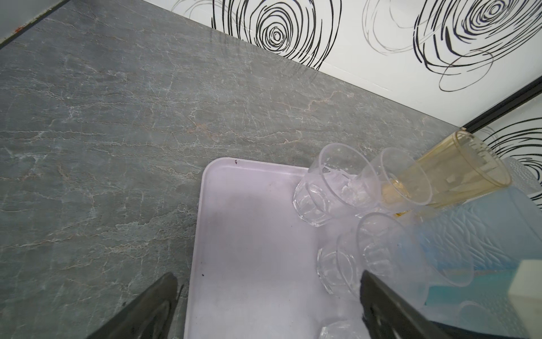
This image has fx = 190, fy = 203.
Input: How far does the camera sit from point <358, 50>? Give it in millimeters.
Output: 521 mm
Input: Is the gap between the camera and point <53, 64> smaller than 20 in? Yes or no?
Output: Yes
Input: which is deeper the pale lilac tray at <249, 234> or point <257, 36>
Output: Point <257, 36>
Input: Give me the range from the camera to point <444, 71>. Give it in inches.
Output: 22 in
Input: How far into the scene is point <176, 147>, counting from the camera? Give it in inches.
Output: 11 in
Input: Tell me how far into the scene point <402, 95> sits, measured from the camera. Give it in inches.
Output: 24 in
